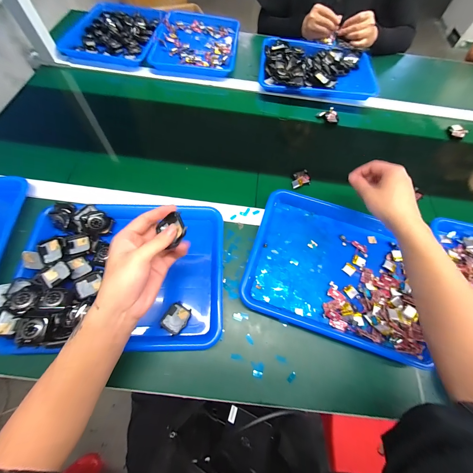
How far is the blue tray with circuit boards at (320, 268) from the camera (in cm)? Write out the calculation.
Opposite edges: (238, 292), (431, 360)
Real span ≈ 38.6 cm
Apparent span = √((431 − 238)² + (360 − 292)²) = 205 px
Focal length ≈ 220 px
Depth = focal length × real span / apparent span = 220 × 38.6 / 205 = 41.4 cm
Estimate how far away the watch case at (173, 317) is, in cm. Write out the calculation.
Opposite edges: (185, 306), (167, 331)
Real span ≈ 5.0 cm
Apparent span = √((185 − 167)² + (331 − 306)²) = 31 px
Depth = focal length × real span / apparent span = 220 × 5.0 / 31 = 35.5 cm
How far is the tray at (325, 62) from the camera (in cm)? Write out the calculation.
Opposite edges: (260, 64), (376, 78)
Real span ≈ 35.7 cm
Apparent span = √((376 − 260)² + (78 − 64)²) = 117 px
Depth = focal length × real span / apparent span = 220 × 35.7 / 117 = 67.1 cm
